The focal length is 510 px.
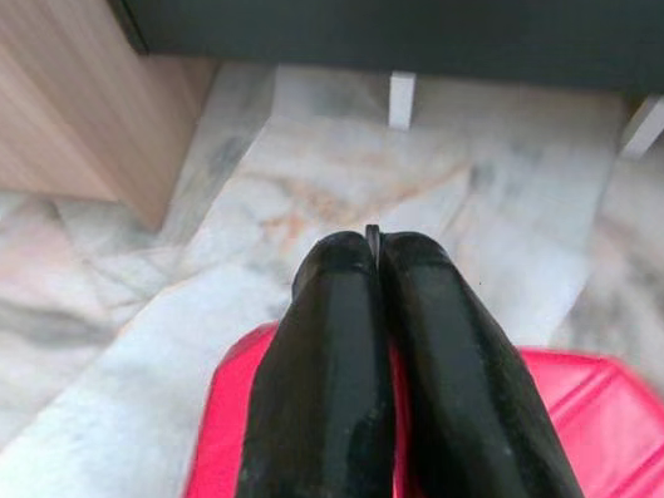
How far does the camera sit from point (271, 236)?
0.82 meters

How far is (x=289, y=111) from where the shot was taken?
931mm

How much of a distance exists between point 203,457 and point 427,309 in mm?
232

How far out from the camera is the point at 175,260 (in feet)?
2.67

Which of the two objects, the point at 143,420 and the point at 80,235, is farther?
the point at 80,235

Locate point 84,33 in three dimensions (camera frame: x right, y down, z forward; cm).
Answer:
(-29.0, -25.3, 61.3)

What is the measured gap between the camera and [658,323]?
71.4 centimetres

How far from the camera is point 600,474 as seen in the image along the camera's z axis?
237mm

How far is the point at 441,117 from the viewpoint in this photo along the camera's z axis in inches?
35.35

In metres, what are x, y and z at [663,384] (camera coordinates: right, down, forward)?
(0.460, 0.188, 0.672)

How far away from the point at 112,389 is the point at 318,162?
47.4cm

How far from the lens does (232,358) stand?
0.979 ft

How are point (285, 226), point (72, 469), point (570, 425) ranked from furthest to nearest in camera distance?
1. point (285, 226)
2. point (72, 469)
3. point (570, 425)

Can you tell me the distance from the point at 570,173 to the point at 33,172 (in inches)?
32.39

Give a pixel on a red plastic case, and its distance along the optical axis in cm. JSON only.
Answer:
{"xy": [609, 442], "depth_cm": 24.4}

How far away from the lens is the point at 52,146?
2.137 feet

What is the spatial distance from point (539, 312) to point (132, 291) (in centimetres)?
61.8

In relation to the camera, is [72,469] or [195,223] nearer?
[72,469]
